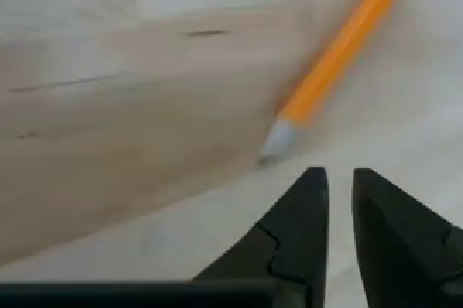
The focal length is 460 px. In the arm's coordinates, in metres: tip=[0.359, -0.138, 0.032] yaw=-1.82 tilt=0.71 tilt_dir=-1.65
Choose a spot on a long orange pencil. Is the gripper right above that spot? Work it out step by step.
Long orange pencil: at (329, 68)
Spot straight below the gripper: (281, 160)
Gap right in the image ~ 0.016 m
Gap up in the image ~ 0.024 m
Image right, in the arm's axes = (cos(yaw), sin(yaw)) = (cos(-1.82), sin(-1.82)) = (-0.247, -0.969)
Image up, in the arm's axes = (-sin(yaw), cos(yaw)) = (0.969, -0.247)
Move = gap right * image right + gap up * image up = 0.016 * (-0.247, -0.969) + 0.024 * (0.969, -0.247) = (0.019, -0.021) m
New position = tip + move = (0.359, -0.138) + (0.019, -0.021) = (0.378, -0.159) m
Distance to move = sqrt(0.019**2 + (-0.021)**2) = 0.028 m
Lined up (within 0.02 m)? 0.028 >= 0.02, so no
